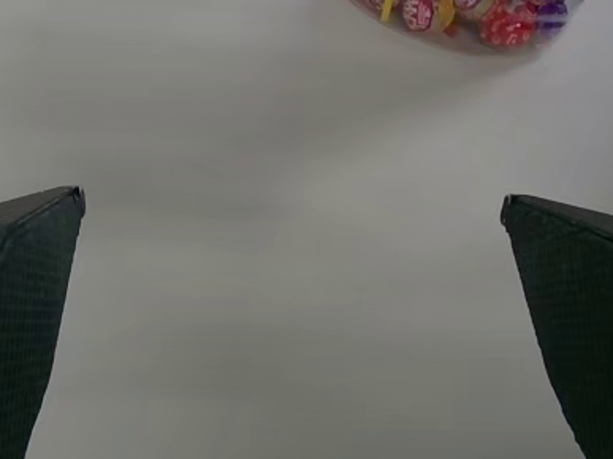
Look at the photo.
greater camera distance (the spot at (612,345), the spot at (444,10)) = The spot at (444,10).
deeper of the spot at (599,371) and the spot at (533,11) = The spot at (533,11).
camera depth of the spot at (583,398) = 8.3 cm.
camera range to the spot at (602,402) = 7.9 cm.
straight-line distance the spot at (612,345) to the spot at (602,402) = 0.7 cm.
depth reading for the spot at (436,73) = 26.9 cm.
